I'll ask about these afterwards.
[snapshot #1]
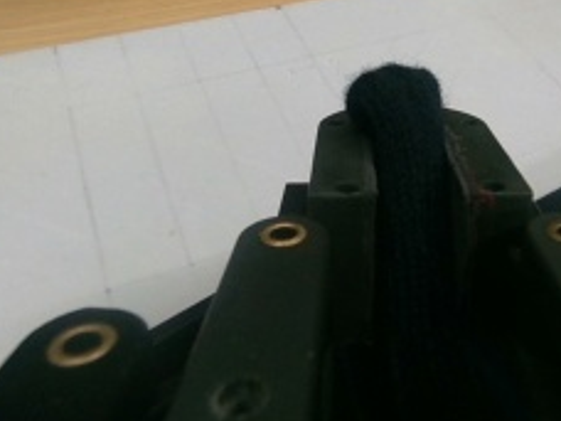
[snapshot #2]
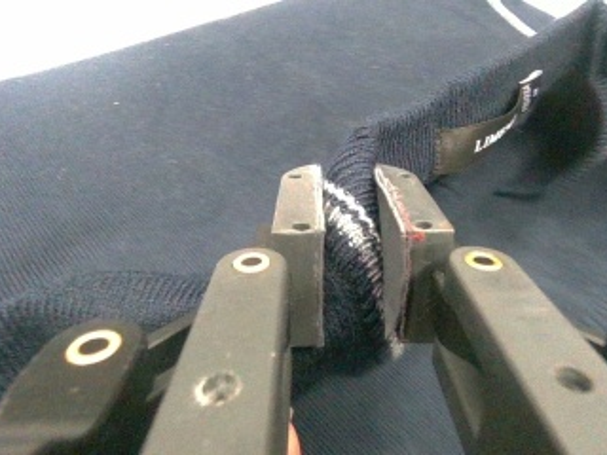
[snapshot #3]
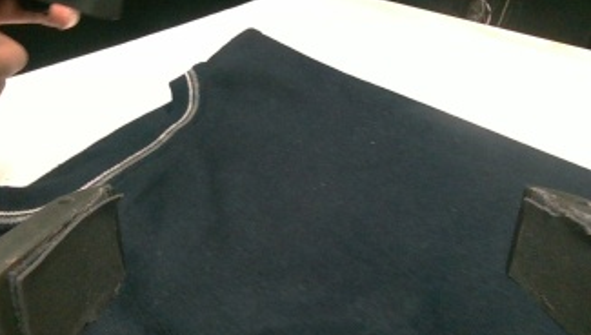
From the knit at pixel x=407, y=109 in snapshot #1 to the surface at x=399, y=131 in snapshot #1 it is 0.005 meters.
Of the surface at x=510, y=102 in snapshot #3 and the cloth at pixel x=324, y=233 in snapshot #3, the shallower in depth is the cloth at pixel x=324, y=233 in snapshot #3.
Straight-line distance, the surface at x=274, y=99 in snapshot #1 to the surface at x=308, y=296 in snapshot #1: 0.213 meters.
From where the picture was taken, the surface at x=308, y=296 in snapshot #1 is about 0.066 meters away.
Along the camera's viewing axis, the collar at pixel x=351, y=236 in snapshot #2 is 0.107 meters out.
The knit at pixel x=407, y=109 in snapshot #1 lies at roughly 0.097 meters from the camera.
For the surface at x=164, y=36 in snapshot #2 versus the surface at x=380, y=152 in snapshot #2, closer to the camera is the surface at x=380, y=152 in snapshot #2.
